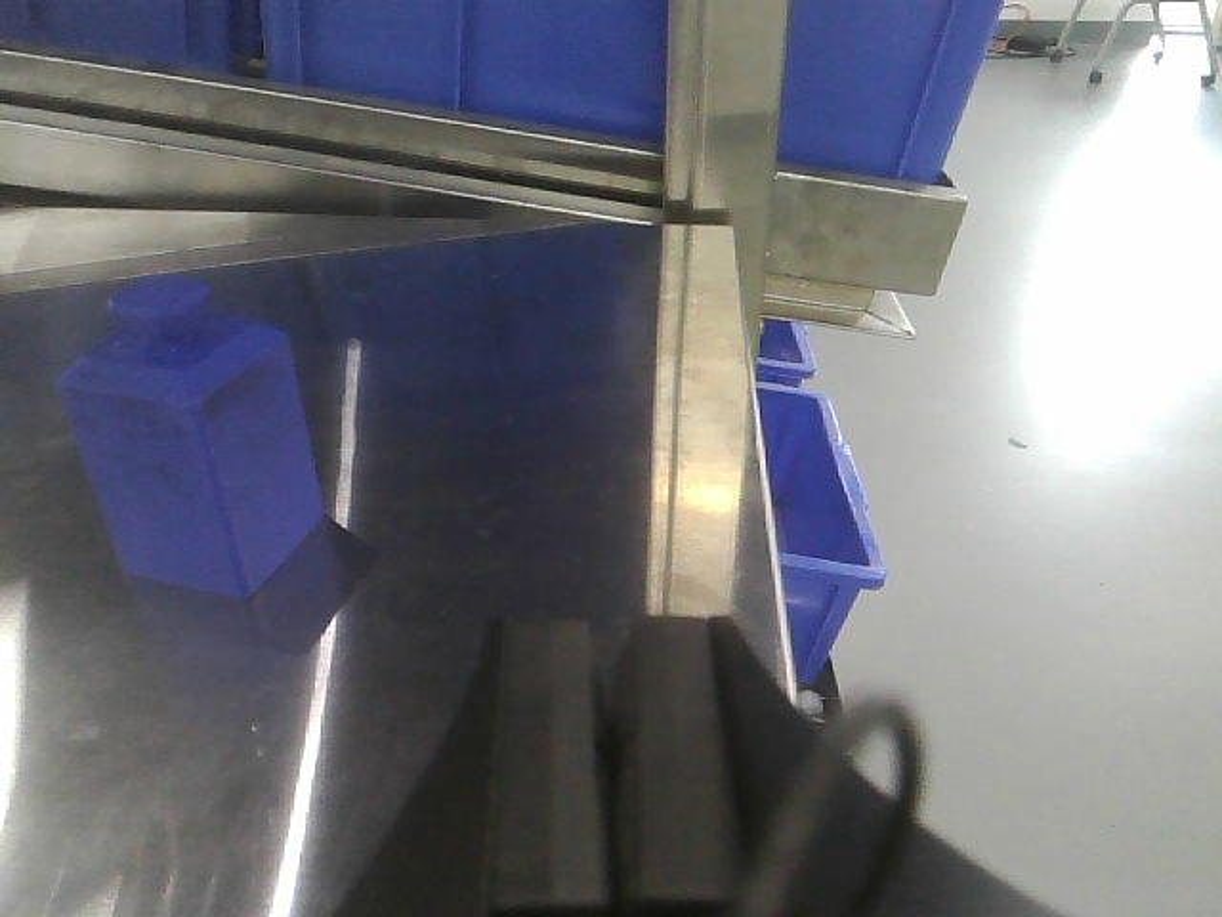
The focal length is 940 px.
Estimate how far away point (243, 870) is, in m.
0.209
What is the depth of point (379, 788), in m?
0.229
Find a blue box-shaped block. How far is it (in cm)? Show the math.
Position in the image: (184, 402)
Edge pixels: (143, 281), (252, 593)
Apparent size = √((252 - 143)² + (593 - 281)²) = 330 px
Real size ≈ 9.5 cm
Distance from the camera = focal length × real size / apparent size = 940 × 9.5 / 330 = 27.1 cm
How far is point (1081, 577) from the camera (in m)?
1.637
